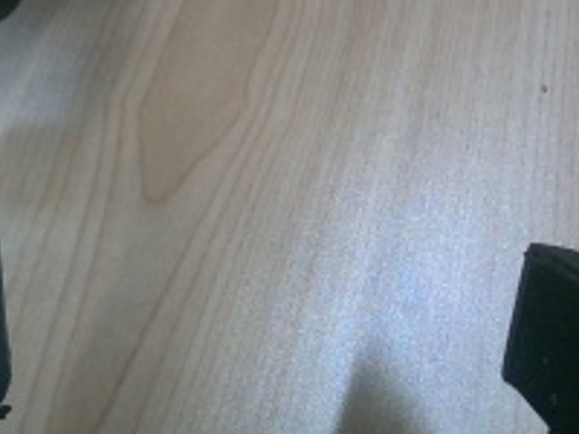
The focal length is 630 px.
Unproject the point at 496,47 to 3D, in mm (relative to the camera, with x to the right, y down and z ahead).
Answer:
(51, -43, 171)

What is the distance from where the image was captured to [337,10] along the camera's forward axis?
16.7cm

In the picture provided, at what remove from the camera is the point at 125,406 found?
11.4cm

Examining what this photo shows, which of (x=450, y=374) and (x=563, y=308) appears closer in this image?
(x=563, y=308)

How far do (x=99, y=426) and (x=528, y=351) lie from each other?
2.91 inches

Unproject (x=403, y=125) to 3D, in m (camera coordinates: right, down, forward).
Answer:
(0.026, -0.021, 0.155)

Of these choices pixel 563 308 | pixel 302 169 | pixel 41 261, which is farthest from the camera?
pixel 302 169

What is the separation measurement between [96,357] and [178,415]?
0.02 metres

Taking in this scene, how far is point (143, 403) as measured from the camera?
11.5cm

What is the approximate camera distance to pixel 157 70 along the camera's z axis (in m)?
0.15

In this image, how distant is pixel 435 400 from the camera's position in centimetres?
12.7

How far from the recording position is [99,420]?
0.368ft

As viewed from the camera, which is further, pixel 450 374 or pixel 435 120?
pixel 435 120

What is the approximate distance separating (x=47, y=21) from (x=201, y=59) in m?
0.04

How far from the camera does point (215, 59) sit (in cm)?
15.4

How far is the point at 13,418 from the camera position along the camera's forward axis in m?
0.11

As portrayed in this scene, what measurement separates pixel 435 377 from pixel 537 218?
0.05 metres

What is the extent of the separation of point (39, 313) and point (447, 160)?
0.319 feet

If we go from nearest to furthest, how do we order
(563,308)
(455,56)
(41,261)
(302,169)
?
(563,308)
(41,261)
(302,169)
(455,56)

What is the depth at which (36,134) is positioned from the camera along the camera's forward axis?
0.14 meters

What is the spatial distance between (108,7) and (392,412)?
0.12 meters

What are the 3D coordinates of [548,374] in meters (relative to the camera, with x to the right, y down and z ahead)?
(0.035, 0.022, 0.092)
